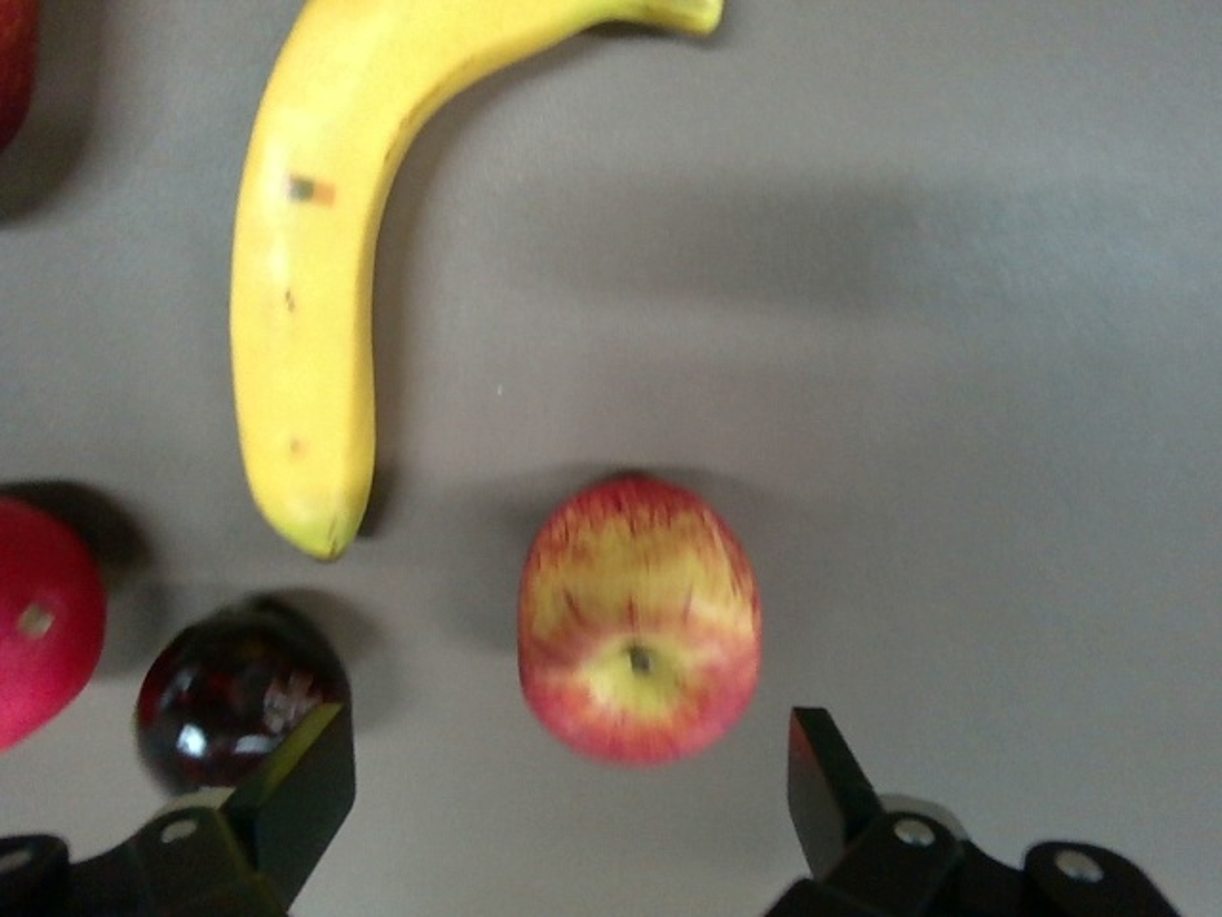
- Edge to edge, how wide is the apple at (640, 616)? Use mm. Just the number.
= 62
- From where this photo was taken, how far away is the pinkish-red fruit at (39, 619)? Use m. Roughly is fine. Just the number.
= 0.20
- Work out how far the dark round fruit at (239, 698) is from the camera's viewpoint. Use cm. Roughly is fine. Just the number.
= 21
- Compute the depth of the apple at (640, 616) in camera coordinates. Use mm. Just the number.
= 181
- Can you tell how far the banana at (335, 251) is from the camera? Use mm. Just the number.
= 177
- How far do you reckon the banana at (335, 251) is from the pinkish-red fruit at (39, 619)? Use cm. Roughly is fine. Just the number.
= 13
